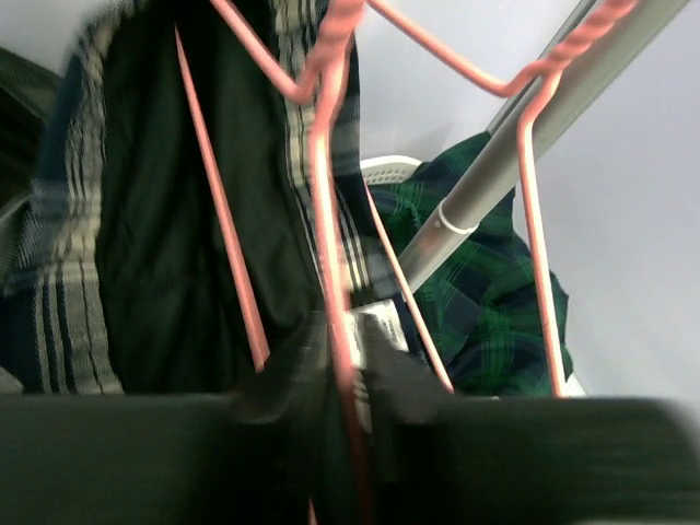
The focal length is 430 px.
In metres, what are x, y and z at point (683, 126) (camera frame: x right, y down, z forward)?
(0.385, -0.163, 0.490)

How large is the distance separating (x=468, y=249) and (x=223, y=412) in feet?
1.74

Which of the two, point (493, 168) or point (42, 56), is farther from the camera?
point (42, 56)

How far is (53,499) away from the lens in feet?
0.10

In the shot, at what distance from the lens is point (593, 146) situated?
58.1 centimetres

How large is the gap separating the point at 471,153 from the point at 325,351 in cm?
51.2

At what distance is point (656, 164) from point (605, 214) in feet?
0.30

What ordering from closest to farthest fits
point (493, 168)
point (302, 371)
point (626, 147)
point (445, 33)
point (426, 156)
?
1. point (302, 371)
2. point (493, 168)
3. point (445, 33)
4. point (626, 147)
5. point (426, 156)

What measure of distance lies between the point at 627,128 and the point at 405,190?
300 millimetres

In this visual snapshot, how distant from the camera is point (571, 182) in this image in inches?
24.44

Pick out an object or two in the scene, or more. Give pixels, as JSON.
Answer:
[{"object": "pink wire hanger", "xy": [337, 44]}, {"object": "small white label", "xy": [389, 317]}]

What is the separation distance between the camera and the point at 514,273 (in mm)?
556

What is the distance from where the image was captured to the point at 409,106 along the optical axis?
0.57 m

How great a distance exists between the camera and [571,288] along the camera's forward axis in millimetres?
661

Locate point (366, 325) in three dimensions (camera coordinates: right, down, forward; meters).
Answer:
(0.005, 0.018, 0.127)

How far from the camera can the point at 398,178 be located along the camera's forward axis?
629 millimetres

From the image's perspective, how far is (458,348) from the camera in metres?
0.54

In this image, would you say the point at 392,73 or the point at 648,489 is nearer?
the point at 648,489
